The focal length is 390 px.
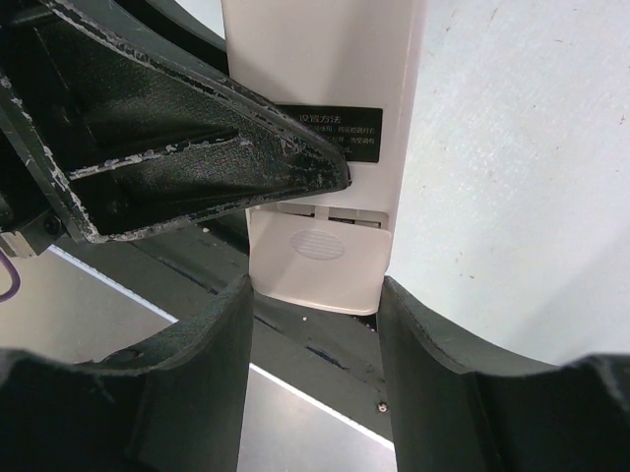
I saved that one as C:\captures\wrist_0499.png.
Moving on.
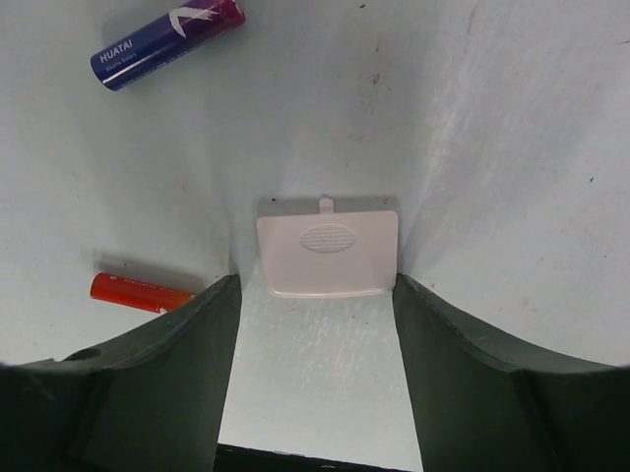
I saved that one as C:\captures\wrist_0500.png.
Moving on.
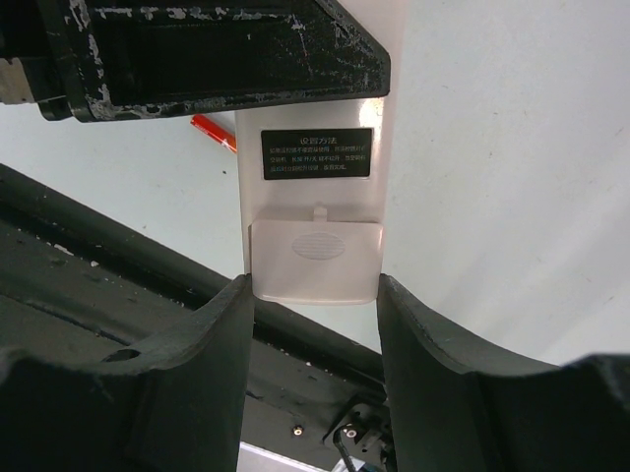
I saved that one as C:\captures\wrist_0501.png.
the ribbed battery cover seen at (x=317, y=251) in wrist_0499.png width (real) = 3.2 cm
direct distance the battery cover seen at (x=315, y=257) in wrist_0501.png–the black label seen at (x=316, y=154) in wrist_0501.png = 3.9 cm
